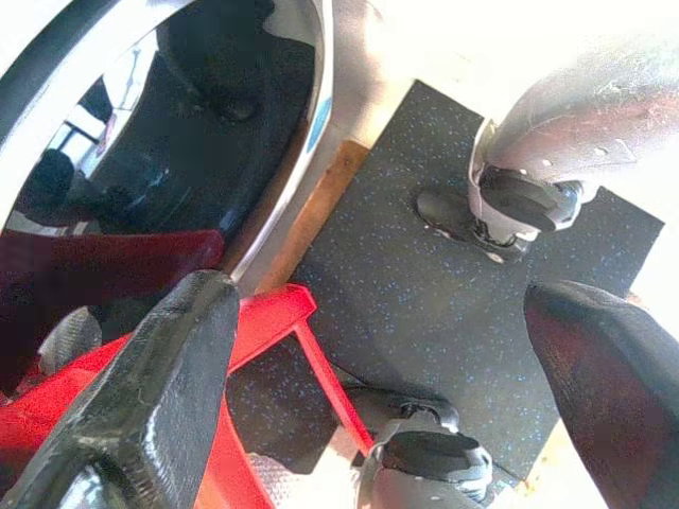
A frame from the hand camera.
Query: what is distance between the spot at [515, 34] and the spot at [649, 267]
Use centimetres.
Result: My estimate is 43.0 cm.
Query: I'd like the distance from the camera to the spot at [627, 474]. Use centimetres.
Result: About 6.8 cm.
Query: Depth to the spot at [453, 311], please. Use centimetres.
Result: Approximately 67.8 cm.
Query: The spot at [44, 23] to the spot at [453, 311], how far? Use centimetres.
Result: They're about 60.8 cm apart.
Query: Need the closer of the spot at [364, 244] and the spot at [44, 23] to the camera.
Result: The spot at [44, 23] is nearer.
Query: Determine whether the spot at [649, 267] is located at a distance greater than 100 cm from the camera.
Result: No
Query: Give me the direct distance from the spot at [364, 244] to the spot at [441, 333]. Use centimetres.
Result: Estimated: 18.6 cm.
